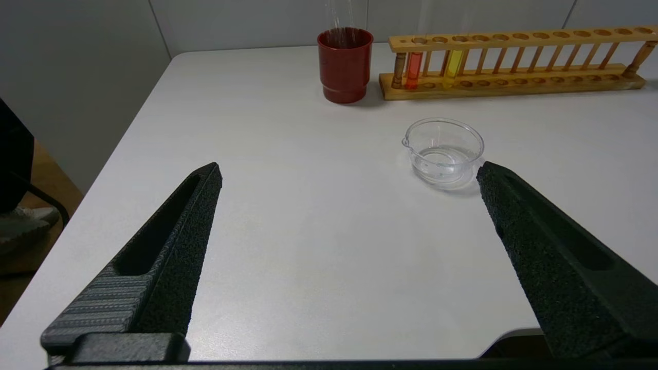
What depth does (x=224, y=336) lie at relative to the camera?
10.84 inches

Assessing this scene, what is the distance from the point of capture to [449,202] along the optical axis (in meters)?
0.36

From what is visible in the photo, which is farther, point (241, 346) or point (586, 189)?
point (586, 189)

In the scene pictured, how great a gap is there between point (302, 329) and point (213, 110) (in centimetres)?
37.2

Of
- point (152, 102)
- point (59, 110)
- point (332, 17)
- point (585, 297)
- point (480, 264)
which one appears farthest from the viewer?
point (59, 110)

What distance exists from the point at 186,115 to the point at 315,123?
20.6 centimetres

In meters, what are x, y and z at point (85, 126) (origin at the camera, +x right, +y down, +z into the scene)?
(-0.611, -0.142, 0.834)

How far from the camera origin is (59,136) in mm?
860

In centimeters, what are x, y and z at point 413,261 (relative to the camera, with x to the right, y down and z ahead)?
(8.4, 7.6, 31.7)

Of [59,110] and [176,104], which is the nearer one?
[176,104]

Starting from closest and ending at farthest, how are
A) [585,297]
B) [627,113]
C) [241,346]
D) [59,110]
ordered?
[585,297] < [241,346] < [627,113] < [59,110]

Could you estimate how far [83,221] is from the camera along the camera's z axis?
37.1 cm

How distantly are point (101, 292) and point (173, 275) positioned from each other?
1.6 cm

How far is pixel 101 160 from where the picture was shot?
0.92 m

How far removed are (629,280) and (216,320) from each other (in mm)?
285

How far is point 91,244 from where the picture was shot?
348 millimetres

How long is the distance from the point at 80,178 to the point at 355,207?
974 mm

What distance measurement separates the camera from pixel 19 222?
1.34m

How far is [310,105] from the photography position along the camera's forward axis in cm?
50.4

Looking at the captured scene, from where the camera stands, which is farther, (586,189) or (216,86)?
(216,86)

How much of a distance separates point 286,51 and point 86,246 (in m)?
0.48

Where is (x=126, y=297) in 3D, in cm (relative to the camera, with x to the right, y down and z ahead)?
(-4.1, 2.4, 6.8)

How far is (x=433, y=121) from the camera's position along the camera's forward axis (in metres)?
0.44
